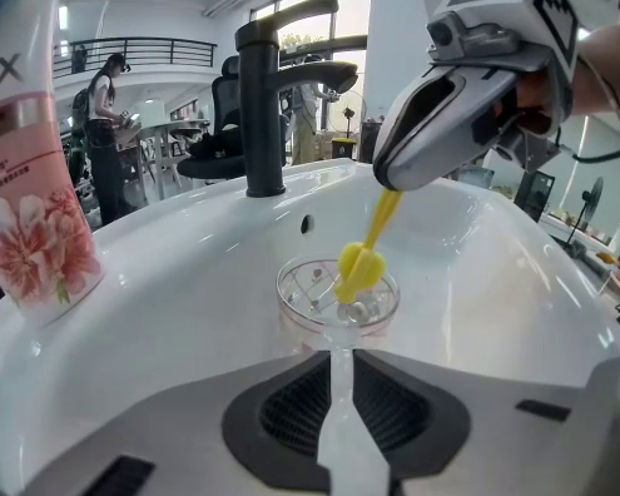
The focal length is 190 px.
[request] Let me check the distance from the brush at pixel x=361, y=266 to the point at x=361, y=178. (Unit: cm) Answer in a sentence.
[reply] The brush at pixel x=361, y=266 and the point at x=361, y=178 are 22.7 centimeters apart.
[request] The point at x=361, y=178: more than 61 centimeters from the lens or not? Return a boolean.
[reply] False
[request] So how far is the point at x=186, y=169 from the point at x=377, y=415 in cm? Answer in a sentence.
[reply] The distance of the point at x=186, y=169 from the point at x=377, y=415 is about 115.4 centimeters.
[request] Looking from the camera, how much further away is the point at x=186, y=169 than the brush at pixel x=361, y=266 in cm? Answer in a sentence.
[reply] The front-to-back separation from the brush at pixel x=361, y=266 back to the point at x=186, y=169 is 71.9 centimeters.
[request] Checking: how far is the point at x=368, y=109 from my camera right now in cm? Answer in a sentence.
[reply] In camera coordinates, the point at x=368, y=109 has a depth of 284.9 centimeters.
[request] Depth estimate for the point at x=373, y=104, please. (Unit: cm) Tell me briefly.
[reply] The point at x=373, y=104 is at a depth of 275.7 centimeters.
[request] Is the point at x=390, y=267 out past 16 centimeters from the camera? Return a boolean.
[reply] True
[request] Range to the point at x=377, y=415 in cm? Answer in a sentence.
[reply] Measured from the camera, the point at x=377, y=415 is 7.0 centimeters away.
